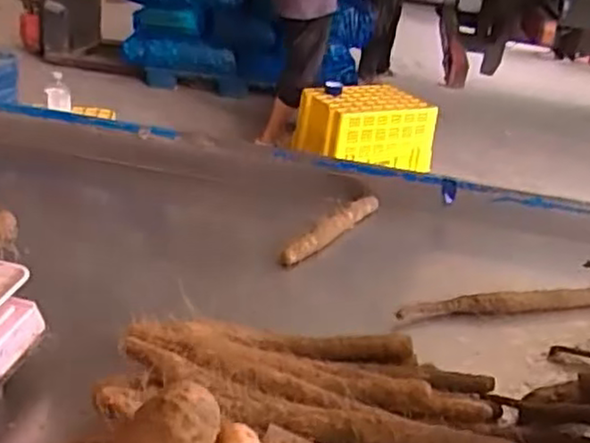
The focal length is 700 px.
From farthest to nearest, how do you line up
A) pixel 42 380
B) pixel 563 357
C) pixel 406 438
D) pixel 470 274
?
pixel 470 274 > pixel 563 357 > pixel 42 380 > pixel 406 438

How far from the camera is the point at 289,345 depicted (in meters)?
0.810

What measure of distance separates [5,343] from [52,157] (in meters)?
0.724

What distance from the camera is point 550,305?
1046 millimetres

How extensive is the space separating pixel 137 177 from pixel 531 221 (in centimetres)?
73.8

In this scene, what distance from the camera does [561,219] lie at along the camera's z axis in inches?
49.94

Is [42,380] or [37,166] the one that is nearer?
[42,380]

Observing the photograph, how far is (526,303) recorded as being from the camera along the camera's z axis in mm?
1041

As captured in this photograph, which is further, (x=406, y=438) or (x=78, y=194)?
(x=78, y=194)

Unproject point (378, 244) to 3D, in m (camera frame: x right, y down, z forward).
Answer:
(0.151, 0.041, 1.282)

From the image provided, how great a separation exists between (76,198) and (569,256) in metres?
0.927

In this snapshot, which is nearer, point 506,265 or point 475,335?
point 475,335

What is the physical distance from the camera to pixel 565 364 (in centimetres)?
93.9

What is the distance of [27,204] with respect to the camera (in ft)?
4.605

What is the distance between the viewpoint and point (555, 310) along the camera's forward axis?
3.454 feet

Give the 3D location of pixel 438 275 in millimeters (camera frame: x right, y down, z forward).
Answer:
(255, 96, 1251)

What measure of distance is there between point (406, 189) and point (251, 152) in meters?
0.294

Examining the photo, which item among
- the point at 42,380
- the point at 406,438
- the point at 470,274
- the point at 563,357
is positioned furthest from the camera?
the point at 470,274

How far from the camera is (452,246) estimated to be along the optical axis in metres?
1.291

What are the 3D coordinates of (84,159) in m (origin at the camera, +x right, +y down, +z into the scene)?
(-0.403, -0.119, 1.328)

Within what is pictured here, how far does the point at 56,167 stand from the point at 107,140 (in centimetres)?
13.0

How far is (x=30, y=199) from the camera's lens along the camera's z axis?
1398 mm

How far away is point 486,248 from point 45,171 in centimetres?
85.0
